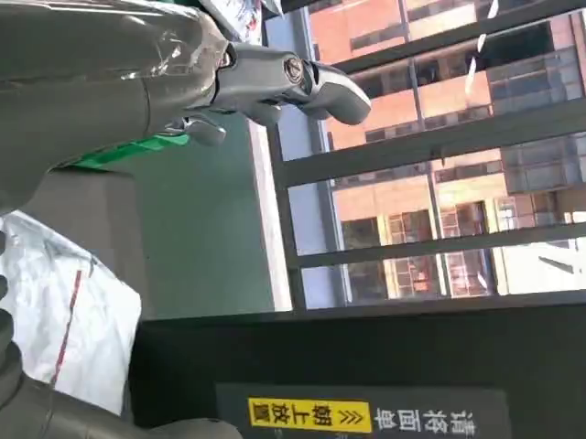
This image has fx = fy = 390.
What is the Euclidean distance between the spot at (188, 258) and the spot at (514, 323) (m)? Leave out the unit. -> 0.37
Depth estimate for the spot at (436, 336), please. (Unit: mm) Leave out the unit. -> 275
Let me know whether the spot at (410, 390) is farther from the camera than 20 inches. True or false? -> false
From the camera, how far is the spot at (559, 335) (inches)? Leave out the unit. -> 10
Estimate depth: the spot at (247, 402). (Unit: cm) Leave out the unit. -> 32
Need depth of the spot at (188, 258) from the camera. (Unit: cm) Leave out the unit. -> 50
